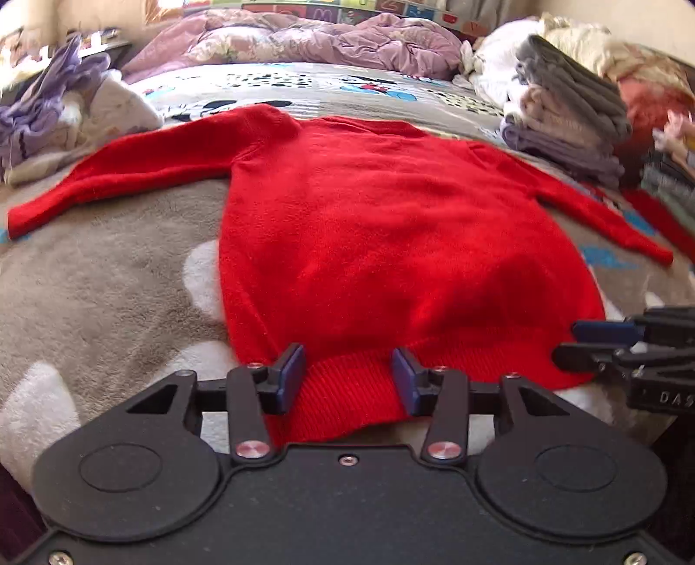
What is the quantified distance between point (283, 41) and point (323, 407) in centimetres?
151.2

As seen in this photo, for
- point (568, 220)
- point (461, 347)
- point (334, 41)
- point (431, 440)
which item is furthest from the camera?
point (334, 41)

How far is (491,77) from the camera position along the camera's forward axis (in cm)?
93.1

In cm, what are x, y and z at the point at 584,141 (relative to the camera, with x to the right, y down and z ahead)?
(45.2, -26.7, 45.8)

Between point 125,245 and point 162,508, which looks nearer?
point 162,508

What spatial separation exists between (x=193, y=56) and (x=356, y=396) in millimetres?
1528

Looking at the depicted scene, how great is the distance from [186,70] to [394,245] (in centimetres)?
126.0

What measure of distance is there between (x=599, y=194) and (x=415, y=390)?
0.552 meters

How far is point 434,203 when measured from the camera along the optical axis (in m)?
0.253

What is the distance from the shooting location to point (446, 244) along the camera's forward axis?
20.8 cm

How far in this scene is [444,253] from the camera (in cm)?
19.9

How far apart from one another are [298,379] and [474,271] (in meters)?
0.119

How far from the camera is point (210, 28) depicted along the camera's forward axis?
1088 millimetres

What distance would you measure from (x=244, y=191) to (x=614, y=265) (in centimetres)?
35.7

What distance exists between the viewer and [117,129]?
0.324 metres

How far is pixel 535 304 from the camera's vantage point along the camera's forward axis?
0.585 ft

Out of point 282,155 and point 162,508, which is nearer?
point 162,508

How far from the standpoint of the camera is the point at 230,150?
0.888 ft

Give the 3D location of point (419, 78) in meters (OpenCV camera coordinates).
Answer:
(0.292, -0.834, 1.131)

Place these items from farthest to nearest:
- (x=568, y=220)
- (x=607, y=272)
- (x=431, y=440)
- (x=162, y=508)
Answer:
(x=568, y=220)
(x=607, y=272)
(x=431, y=440)
(x=162, y=508)

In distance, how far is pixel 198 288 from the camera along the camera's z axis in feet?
0.551

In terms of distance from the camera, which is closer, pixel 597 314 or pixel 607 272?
pixel 597 314

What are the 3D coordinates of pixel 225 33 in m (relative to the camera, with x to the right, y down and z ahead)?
(-0.554, -1.106, 1.057)
